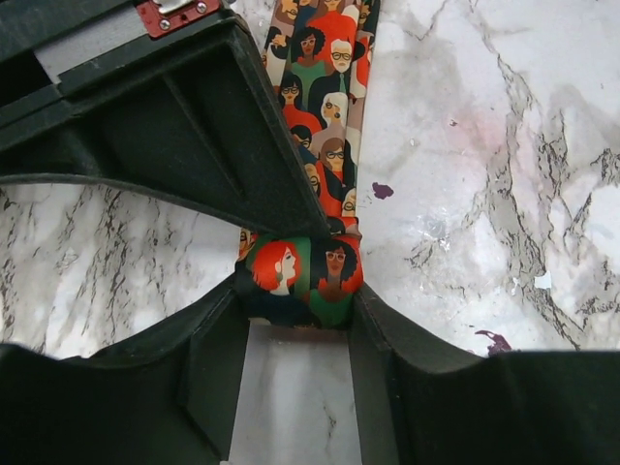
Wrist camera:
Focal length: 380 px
> ok so the surface at (216, 75) and the surface at (96, 342), which one is further away from the camera in this shot
Use a full sentence.
Seen from the camera, of the surface at (216, 75) and the surface at (96, 342) the further one is the surface at (96, 342).
> camera distance: the surface at (399, 238) less than the surface at (520, 385)?
No.
> What's the range from the camera to the surface at (244, 108)? Roughly is fine. Use a full sentence.
The surface at (244, 108) lies at roughly 12 cm from the camera.
> What's the range from the camera to the surface at (129, 158)? Roughly is fine. Use a full sentence.
The image puts the surface at (129, 158) at a depth of 12 cm.
> If I'm looking through this camera, how far away is the surface at (413, 356)? Roughly is fine. Tell me briefly.
The depth of the surface at (413, 356) is 7 cm.
